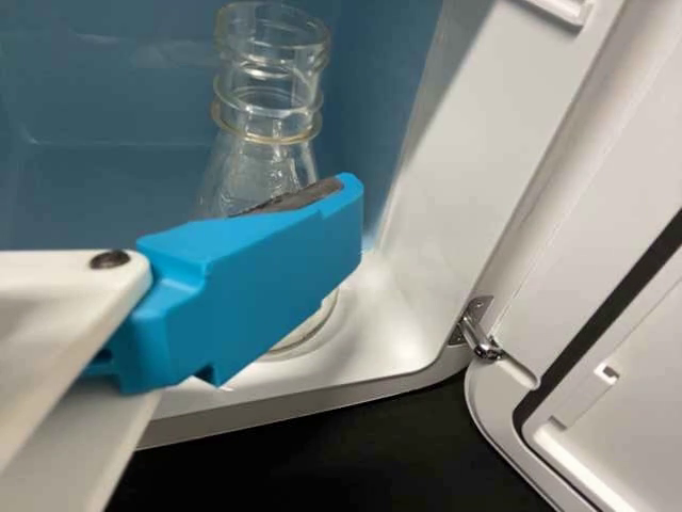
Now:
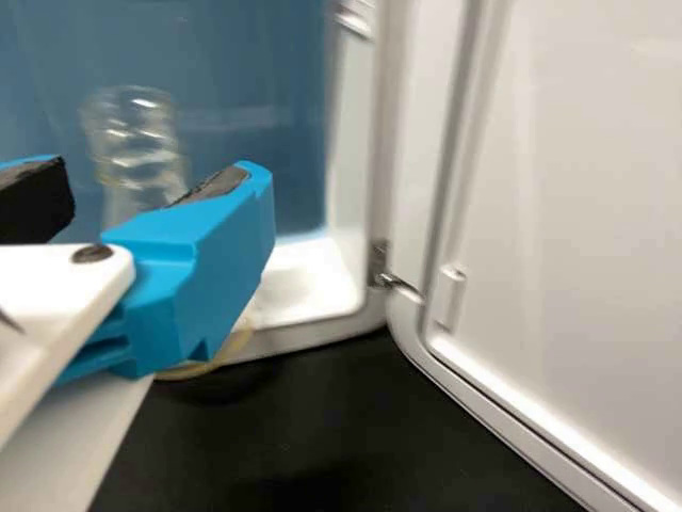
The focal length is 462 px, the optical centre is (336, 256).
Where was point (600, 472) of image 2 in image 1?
out of view
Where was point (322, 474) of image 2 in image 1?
out of view
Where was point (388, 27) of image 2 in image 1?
[626, 22]
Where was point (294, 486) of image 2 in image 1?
out of view
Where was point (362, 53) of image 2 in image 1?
[548, 48]
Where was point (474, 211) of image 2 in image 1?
[681, 314]
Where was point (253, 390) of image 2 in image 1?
[289, 473]
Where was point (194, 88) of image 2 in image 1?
[201, 21]
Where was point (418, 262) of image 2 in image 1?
[548, 345]
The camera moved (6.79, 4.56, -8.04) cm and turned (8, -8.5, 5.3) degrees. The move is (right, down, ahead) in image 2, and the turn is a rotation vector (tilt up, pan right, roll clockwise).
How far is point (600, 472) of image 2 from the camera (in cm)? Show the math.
Match in image 1: out of view, so can't triangulate
Depth by eye ≈ 19.8 cm
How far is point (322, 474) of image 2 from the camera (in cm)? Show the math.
Match in image 1: out of view, so can't triangulate
Depth by eye ≈ 23.1 cm
